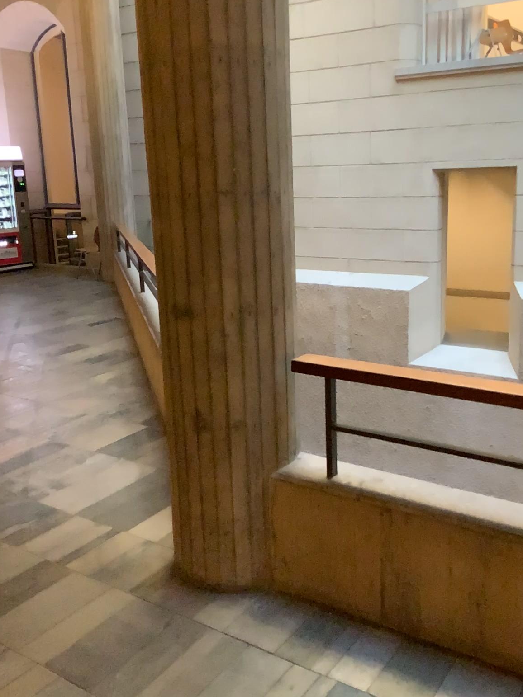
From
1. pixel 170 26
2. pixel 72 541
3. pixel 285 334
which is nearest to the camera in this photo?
pixel 170 26

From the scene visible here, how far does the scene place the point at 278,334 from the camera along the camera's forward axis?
269 centimetres

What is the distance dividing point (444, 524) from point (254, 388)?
2.66 ft

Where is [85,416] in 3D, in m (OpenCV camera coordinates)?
(-1.16, 0.45, 4.83)

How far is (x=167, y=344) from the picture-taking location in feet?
8.57

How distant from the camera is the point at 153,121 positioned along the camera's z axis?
8.13 feet

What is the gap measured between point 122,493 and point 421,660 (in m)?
1.81

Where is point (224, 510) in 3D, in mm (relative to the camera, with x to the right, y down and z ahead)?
(-140, 619, 2785)

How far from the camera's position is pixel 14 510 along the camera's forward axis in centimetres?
359

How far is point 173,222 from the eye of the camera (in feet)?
8.20

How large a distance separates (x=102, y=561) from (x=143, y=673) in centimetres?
75

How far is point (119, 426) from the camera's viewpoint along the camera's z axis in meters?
4.63

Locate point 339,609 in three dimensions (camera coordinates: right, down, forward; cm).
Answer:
(29, 95, 268)

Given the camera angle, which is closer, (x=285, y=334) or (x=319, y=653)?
(x=319, y=653)

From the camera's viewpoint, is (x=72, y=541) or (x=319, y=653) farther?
(x=72, y=541)

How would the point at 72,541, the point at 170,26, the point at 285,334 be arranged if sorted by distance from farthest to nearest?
the point at 72,541 > the point at 285,334 > the point at 170,26

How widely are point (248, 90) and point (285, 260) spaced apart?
0.62 meters

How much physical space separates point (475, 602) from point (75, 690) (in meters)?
1.31

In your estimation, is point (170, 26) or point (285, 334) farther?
point (285, 334)

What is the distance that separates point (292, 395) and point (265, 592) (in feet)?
2.50

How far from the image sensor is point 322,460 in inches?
109

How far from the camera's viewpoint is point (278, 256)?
2.62 metres

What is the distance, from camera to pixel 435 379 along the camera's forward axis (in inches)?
92.8
